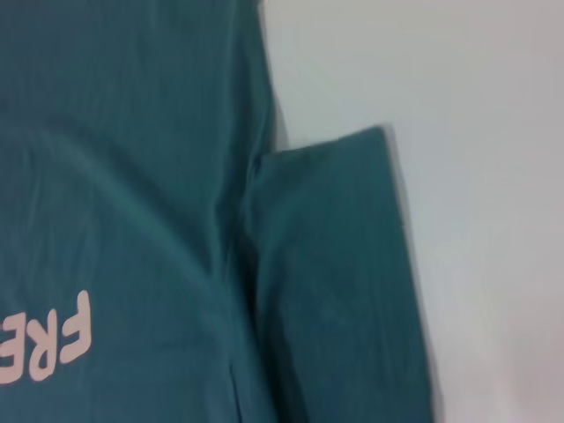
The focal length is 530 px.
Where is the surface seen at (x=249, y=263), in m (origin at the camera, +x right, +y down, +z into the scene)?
(-0.022, 0.030, 0.315)

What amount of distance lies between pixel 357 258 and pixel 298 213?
4.8 centimetres

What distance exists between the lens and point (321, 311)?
28.3cm

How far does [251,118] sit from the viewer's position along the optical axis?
350 mm

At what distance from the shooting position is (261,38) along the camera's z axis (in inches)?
14.69

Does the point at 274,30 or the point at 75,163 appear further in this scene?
the point at 75,163

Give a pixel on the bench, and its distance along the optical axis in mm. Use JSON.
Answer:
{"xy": [476, 132], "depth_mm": 266}

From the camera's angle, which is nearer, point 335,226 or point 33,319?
point 335,226

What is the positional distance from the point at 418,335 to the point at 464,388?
3.0cm

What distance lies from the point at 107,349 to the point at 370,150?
22.0cm

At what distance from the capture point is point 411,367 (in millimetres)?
248

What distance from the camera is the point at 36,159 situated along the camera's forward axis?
0.486 meters

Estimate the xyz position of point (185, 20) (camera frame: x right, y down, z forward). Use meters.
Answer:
(-0.080, -0.153, 0.426)

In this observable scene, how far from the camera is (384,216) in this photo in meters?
0.278

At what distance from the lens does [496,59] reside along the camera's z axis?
0.272m

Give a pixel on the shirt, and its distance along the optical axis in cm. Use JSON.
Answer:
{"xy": [115, 159], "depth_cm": 42.0}

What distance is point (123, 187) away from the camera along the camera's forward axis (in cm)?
40.3

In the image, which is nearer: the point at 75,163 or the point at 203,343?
the point at 203,343

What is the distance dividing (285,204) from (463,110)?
0.110 metres
